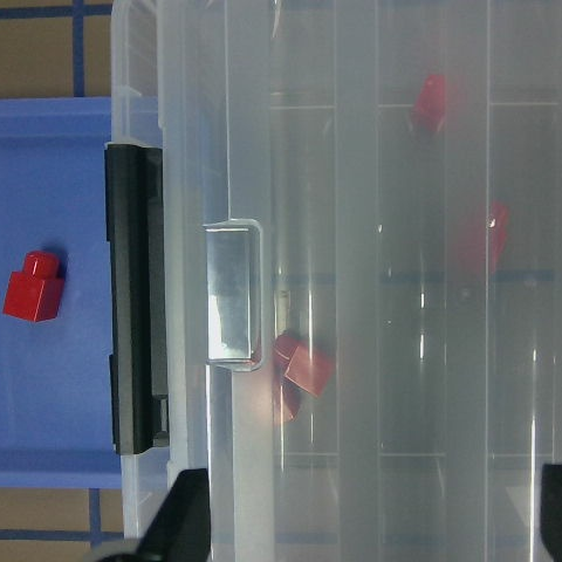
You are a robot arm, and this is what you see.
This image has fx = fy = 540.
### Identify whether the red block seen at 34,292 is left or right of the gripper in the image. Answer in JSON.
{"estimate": "left"}

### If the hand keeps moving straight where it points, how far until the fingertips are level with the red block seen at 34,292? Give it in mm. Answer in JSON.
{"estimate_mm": 293}

